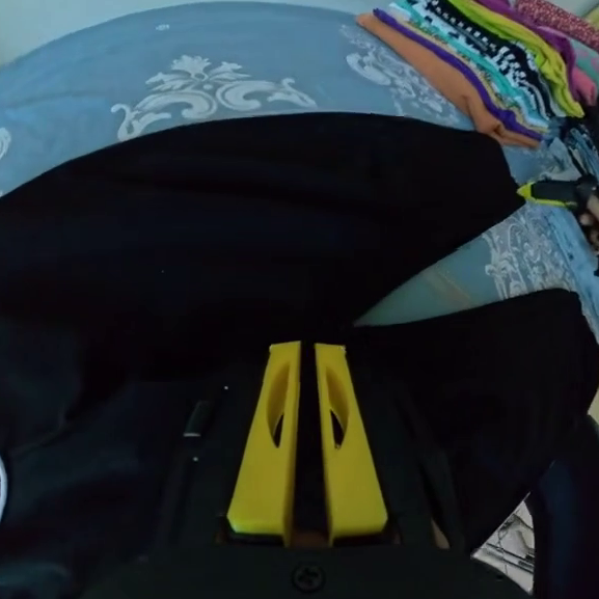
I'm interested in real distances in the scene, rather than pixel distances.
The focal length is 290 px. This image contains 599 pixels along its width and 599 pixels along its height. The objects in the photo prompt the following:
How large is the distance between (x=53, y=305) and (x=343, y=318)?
0.43m

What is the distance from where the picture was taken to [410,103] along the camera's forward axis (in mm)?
810

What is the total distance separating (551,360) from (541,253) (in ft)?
1.21

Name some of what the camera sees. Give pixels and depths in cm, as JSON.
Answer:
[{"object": "black long pants", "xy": [221, 265], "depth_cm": 42.4}]

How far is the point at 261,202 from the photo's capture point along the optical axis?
1.571ft

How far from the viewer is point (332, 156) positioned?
1.834 ft

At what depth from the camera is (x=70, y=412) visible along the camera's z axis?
281mm

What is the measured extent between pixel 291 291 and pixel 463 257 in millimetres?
421

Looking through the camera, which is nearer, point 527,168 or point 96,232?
point 96,232

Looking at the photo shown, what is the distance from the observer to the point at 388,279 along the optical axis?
1.642ft

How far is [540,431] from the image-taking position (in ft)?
1.55

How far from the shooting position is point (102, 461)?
258 millimetres

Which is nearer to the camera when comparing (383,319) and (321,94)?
(383,319)

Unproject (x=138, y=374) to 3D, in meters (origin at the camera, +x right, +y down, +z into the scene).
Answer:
(-0.206, 0.087, 0.331)

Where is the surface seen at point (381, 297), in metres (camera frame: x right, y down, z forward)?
(0.138, -0.006, 0.486)

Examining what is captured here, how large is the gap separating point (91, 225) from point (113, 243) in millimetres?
56

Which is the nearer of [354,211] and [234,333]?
[234,333]

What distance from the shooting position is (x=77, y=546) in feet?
0.70
